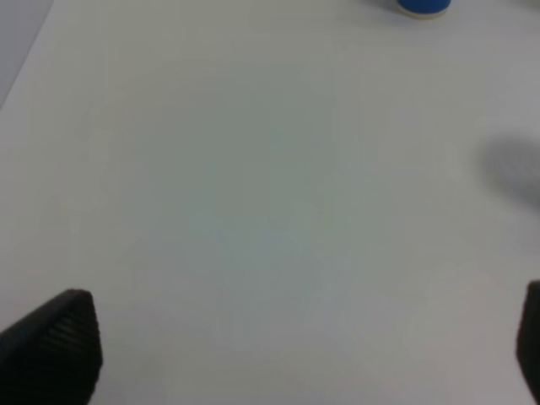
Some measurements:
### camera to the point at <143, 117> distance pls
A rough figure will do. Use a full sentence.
Measured from the camera, the point at <143, 117> is 0.46 m away.

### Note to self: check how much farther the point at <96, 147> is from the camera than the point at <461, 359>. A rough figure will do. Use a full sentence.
Taking the point at <461, 359> as the reference, the point at <96, 147> is farther away by 0.10 m.

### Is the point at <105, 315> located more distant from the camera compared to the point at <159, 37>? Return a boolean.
false

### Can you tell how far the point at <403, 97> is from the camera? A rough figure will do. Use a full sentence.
The distance from the camera to the point at <403, 97> is 0.47 m.

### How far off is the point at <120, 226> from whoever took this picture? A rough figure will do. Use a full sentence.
Along the camera's viewing axis, the point at <120, 226> is 0.40 m out.

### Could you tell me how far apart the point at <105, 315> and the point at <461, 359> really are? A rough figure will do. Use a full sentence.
Going straight from the point at <105, 315> to the point at <461, 359> covers 0.25 m.

